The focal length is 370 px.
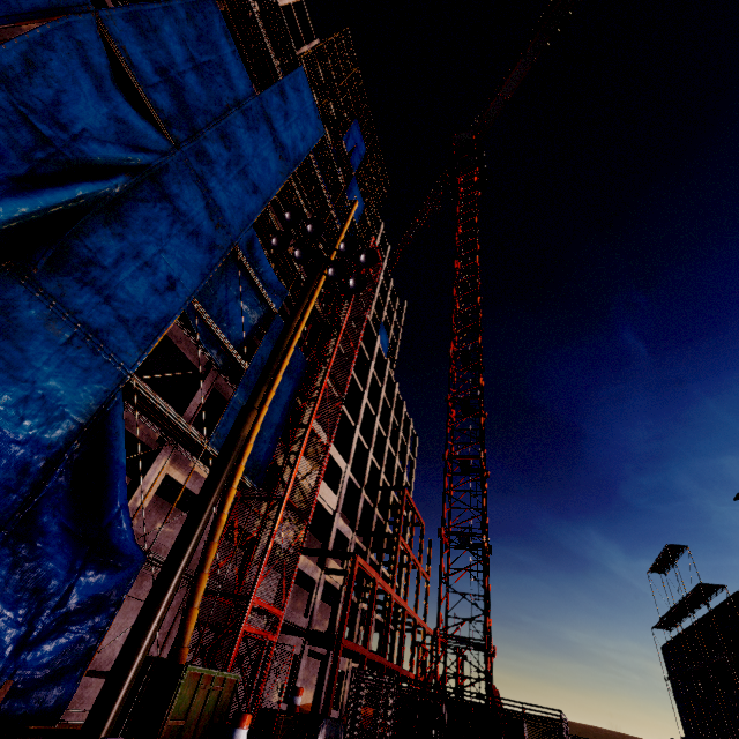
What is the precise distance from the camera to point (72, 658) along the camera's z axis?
9.42 meters

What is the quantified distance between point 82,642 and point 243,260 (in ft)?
47.6

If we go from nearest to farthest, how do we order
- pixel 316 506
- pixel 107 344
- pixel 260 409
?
1. pixel 107 344
2. pixel 260 409
3. pixel 316 506

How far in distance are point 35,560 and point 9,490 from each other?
1827mm

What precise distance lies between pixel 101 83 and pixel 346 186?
37512 mm

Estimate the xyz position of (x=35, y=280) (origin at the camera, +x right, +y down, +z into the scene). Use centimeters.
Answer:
(-847, -227, 936)

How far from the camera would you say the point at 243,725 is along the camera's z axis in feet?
35.0

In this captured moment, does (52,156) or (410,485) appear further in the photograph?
(410,485)

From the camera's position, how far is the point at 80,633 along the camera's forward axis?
956 centimetres

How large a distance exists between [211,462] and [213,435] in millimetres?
1777

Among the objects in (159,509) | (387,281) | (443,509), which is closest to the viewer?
(159,509)

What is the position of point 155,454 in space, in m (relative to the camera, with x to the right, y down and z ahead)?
(-8.28, 3.28, 14.29)

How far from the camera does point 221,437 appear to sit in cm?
1497

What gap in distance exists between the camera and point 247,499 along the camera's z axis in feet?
58.4

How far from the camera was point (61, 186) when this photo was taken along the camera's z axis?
9.66m

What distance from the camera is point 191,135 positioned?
14.8m

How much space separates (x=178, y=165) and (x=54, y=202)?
568cm

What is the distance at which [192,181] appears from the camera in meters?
14.6

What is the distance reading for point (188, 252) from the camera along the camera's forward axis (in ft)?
46.4

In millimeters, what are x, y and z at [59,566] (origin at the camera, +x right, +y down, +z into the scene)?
(-7670, 4870, 9141)

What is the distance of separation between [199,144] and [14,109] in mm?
6945

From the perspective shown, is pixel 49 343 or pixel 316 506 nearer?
pixel 49 343

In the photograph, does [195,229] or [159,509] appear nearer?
[195,229]
